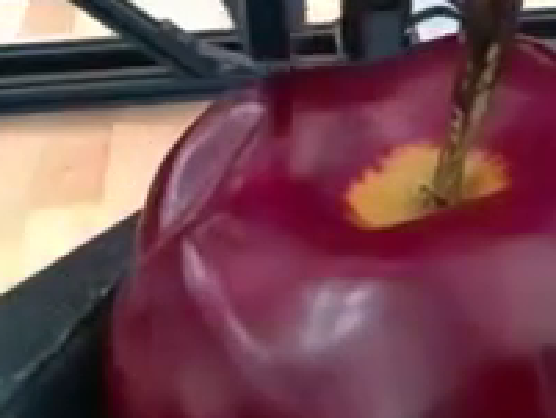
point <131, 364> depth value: 7.8 centimetres
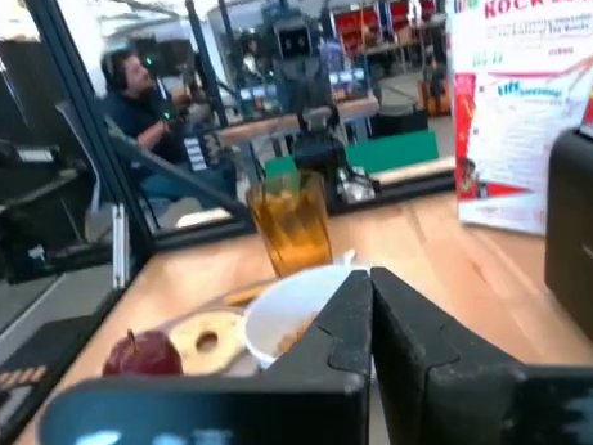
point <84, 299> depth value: 70.7 centimetres
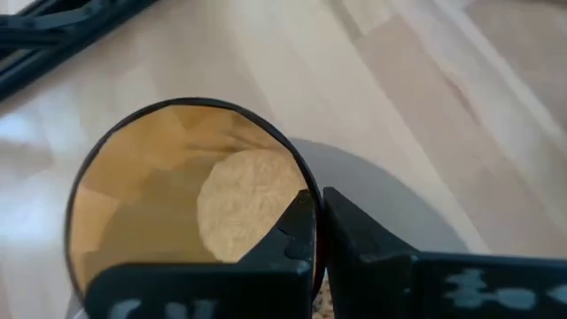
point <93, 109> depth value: 31.5 centimetres
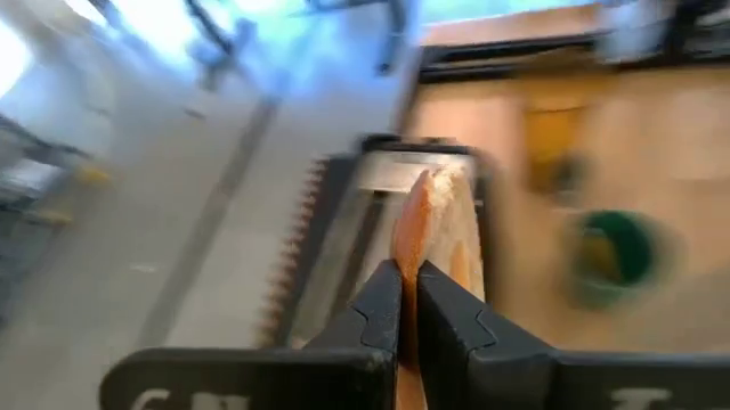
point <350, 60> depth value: 224.2 centimetres
